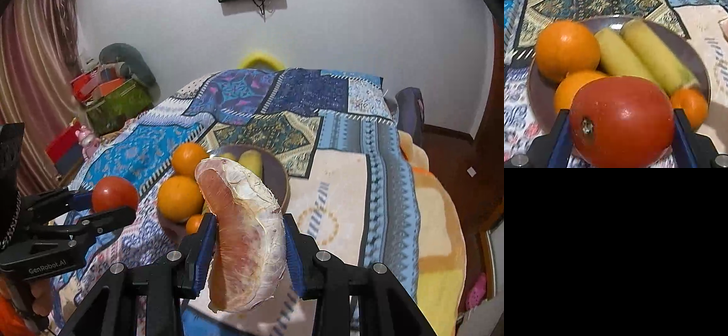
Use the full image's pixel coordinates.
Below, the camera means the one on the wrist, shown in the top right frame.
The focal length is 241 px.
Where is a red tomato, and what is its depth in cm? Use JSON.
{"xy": [622, 123], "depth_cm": 9.5}
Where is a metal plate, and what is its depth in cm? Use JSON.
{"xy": [698, 59], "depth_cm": 27.2}
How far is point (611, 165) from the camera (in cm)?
9.7
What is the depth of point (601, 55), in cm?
25.2
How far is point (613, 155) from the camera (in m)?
0.09
